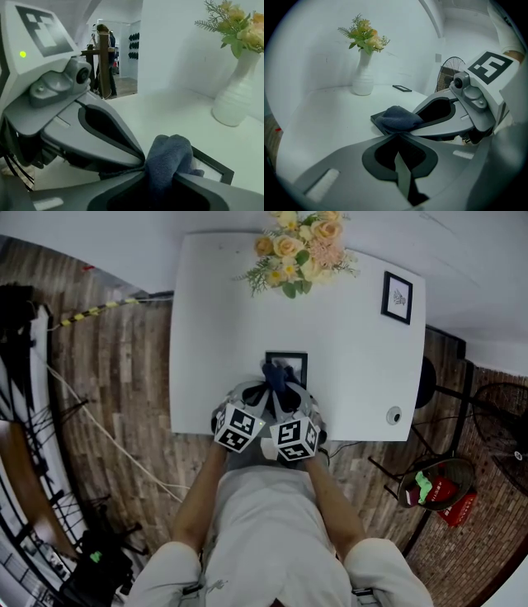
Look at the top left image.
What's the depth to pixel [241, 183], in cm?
The camera is 6.3 cm from pixel [241, 183].
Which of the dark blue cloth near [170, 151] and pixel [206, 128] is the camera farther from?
I'd go with pixel [206, 128].
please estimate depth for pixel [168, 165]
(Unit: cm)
Depth: 8.4 cm.
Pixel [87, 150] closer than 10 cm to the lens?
Yes.
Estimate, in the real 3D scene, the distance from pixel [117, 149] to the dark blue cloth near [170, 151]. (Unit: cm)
The distance is about 5.6 cm.
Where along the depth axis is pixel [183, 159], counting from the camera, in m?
It's about 0.093 m away.
